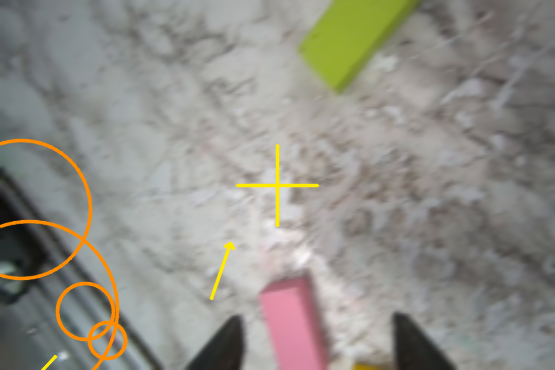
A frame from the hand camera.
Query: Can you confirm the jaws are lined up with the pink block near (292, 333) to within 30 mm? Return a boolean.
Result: false
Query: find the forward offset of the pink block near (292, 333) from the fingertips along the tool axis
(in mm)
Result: About 30 mm along the axis.
